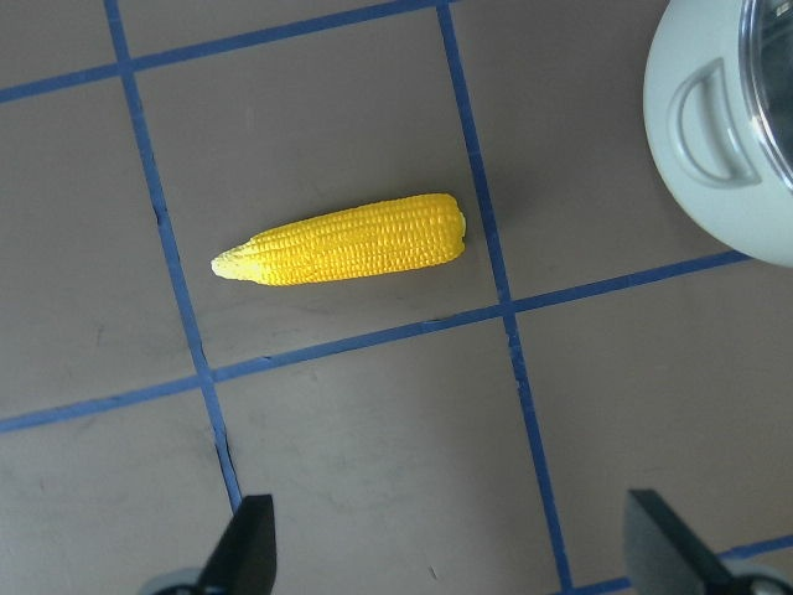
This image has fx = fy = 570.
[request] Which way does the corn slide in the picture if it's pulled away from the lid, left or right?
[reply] left
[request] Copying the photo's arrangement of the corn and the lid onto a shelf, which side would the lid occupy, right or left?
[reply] right
